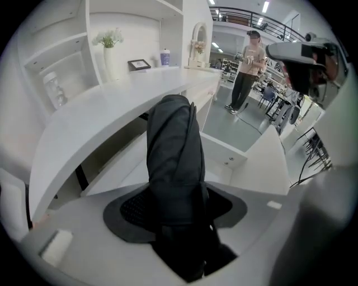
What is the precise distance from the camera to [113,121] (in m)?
0.087

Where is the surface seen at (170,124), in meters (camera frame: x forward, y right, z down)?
(0.103, -0.008, -0.020)

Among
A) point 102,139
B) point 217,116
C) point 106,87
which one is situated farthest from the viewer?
point 217,116

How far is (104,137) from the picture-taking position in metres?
0.083

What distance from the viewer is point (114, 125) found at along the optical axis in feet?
0.293

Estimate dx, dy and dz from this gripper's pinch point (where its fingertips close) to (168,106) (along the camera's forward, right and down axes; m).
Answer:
(-0.001, -0.020, -0.101)

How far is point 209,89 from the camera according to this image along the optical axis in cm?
40.9

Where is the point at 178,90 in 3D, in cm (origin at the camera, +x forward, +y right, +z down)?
(17.4, 0.3, -11.5)

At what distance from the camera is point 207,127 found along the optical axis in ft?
4.466

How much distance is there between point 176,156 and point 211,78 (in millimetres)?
462

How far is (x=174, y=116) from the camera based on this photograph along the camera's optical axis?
0.343 ft

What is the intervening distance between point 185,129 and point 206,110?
804 mm

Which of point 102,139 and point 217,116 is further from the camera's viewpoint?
point 217,116

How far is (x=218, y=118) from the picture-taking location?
1.547 meters

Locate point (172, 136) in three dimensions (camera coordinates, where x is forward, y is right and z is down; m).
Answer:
(0.101, -0.005, -0.005)

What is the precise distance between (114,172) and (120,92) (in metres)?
0.204

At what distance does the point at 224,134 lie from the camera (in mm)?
1268

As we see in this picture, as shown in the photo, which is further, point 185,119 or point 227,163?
point 227,163

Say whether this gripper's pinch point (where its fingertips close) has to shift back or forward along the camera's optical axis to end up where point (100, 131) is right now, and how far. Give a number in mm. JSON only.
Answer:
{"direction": "back", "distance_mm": 34}

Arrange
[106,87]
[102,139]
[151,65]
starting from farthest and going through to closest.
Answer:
[151,65] > [106,87] > [102,139]

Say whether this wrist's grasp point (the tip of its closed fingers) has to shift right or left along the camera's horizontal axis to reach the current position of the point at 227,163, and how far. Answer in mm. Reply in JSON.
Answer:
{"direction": "right", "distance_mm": 156}

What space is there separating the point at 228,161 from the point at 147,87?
30.7 cm

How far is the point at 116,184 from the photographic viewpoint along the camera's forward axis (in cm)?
20.8

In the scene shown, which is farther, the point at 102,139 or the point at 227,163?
the point at 227,163

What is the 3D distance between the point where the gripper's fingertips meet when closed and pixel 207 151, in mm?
181

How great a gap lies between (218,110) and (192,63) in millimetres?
1138

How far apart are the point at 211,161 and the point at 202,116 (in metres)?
0.679
